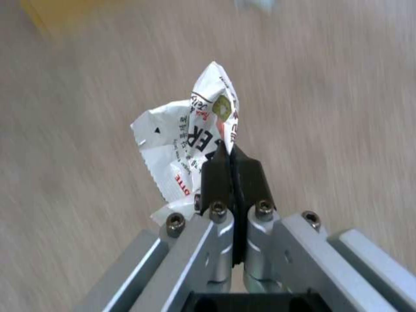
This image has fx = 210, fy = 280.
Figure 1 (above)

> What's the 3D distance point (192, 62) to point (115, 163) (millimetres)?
192 millimeters
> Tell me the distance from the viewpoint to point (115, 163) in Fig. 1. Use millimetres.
326 millimeters
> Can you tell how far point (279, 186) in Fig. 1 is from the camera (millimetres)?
279 millimeters
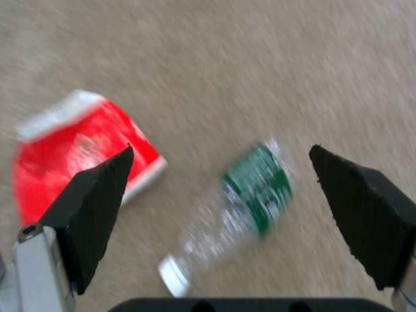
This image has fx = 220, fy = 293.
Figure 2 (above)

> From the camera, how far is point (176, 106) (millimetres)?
295 millimeters
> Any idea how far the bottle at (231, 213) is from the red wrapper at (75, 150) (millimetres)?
178 millimeters
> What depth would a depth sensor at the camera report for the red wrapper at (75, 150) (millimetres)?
235 millimeters
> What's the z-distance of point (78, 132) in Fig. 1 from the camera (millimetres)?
359 millimeters
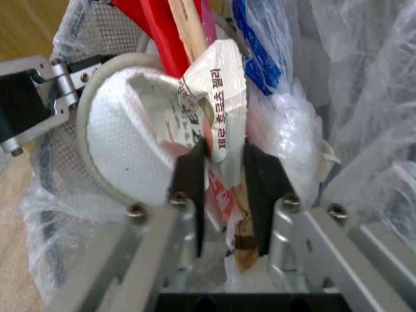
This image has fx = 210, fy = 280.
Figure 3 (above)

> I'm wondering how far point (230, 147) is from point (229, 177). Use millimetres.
16 millimeters
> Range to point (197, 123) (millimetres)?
145 millimeters
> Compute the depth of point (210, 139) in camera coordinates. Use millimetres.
128 millimeters
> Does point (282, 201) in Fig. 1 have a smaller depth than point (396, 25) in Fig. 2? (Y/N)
Y
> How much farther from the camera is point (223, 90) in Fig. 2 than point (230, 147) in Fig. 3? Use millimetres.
174 millimeters
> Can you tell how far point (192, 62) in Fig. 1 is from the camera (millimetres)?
390 millimeters
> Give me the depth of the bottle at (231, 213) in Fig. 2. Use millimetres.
226 millimeters
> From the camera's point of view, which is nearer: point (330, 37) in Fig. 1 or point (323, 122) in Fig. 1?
point (323, 122) in Fig. 1
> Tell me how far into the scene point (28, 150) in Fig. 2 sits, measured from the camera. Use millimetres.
227 millimeters
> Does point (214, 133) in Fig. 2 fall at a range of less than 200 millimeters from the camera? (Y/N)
N
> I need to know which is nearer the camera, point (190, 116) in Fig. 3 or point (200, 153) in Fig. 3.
point (200, 153) in Fig. 3
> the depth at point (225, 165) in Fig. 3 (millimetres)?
133 millimeters
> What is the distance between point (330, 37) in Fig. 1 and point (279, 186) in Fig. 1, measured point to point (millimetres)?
244 millimeters
